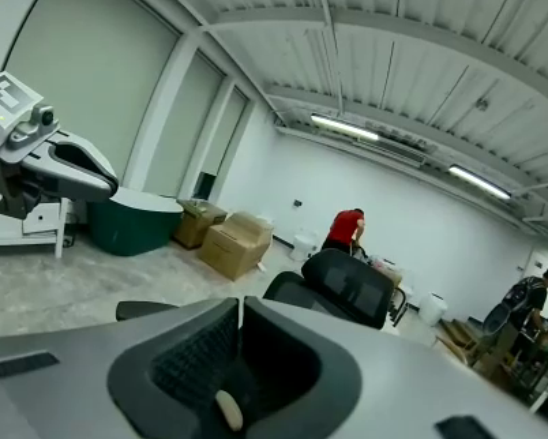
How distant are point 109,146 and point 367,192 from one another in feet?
14.40

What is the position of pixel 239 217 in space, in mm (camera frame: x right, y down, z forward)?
(-471, -25, 2769)

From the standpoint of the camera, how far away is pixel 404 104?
2.28 m

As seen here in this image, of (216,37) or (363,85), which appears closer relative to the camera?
(216,37)

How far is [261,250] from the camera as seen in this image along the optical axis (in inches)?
108.14

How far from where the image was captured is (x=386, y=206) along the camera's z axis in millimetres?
3967

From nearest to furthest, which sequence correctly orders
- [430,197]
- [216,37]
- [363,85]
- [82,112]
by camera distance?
[82,112], [216,37], [363,85], [430,197]

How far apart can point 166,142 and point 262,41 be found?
1.82 m

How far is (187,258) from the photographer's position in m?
2.31

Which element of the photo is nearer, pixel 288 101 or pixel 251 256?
pixel 251 256

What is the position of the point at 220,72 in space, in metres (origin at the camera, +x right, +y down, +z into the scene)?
(-0.767, -2.190, 2.537)

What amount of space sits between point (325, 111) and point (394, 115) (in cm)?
122.6

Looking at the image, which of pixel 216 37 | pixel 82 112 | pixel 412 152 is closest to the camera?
pixel 82 112

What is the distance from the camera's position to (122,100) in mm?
1555

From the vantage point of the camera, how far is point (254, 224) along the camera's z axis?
269.6cm

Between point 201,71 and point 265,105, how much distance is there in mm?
1643

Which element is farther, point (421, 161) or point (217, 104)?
point (421, 161)

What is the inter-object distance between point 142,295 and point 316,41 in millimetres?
3024

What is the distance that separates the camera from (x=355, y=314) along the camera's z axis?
66.9 centimetres

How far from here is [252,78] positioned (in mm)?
2769

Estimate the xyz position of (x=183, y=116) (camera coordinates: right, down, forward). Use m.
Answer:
(-1.209, -1.384, 2.379)

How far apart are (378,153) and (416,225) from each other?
1634 mm

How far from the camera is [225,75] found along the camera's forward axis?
264.6cm
